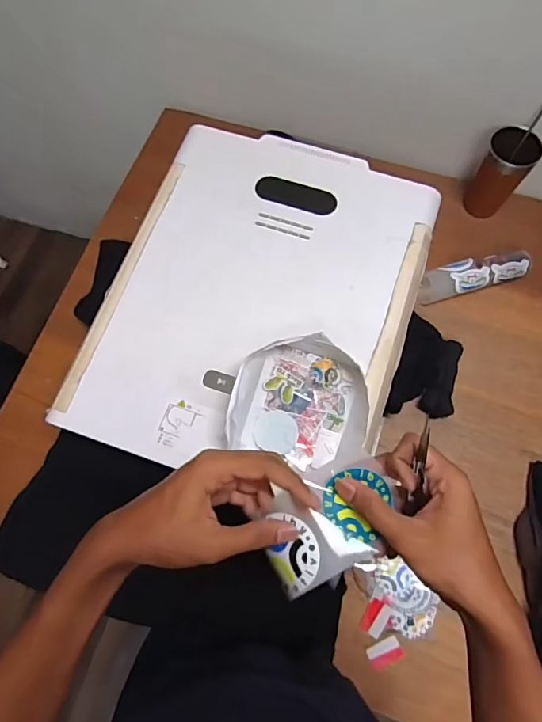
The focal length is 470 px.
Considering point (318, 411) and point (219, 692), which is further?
point (318, 411)

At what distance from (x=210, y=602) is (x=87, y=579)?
0.391m

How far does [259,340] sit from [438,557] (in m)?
0.370

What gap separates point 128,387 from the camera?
60.8 centimetres

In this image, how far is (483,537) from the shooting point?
1.124ft

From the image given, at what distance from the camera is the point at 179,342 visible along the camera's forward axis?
632 millimetres

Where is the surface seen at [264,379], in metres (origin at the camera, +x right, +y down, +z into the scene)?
(-0.009, 0.024, 0.595)

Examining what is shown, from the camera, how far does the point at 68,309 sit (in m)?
0.821

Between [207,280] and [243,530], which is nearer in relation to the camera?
[243,530]

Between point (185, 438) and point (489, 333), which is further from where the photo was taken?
point (489, 333)

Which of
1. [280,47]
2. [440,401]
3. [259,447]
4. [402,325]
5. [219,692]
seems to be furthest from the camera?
[280,47]

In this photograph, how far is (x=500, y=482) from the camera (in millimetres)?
728

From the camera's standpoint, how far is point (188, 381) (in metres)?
0.609

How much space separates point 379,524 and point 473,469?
0.454 meters

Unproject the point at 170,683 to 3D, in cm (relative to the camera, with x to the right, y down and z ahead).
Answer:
(-10.7, 34.6, 50.3)

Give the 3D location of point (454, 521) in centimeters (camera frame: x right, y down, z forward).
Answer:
(13.3, 11.6, 34.1)

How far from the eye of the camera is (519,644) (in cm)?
31.7

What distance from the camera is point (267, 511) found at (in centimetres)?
38.5

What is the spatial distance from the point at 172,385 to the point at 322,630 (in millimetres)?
400

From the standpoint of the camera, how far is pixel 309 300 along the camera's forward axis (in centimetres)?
65.1

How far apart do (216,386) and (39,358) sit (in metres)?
0.383

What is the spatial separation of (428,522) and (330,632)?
40.6cm

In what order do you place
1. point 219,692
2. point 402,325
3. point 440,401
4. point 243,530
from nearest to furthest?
point 243,530 < point 219,692 < point 402,325 < point 440,401
